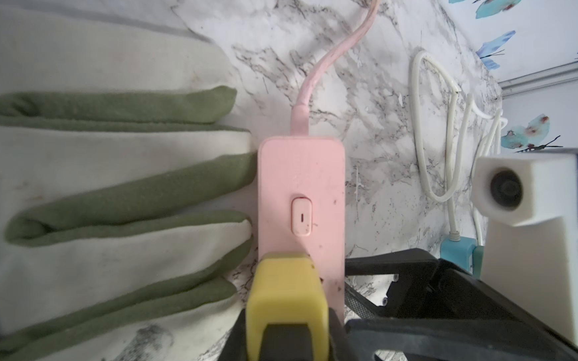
Q: Give me the range from the camera to the point at 519,130.
A: It's 604 mm away.
Q: Which of the point at 317,64 or the point at 201,246 is the shorter distance from the camera?
A: The point at 201,246 is in front.
Q: Depth-wise, which is further back, the point at 525,14 or the point at 169,11?
A: Looks like the point at 525,14.
Q: What distance separates the point at 328,288 from the camera?
A: About 98 mm from the camera.
Q: Based on this photo, what's the distance between the point at 85,281 and the point at 169,11?
A: Best guess: 111 mm.
Q: Determine whether the point at 85,281 is positioned at a distance of less than 31 mm from the camera. Answer yes or no.
A: no
Q: Distance, the point at 525,14 to the point at 519,130?
A: ~333 mm
Q: how far between the point at 201,246 and the point at 328,288
A: About 59 mm, straight-line.
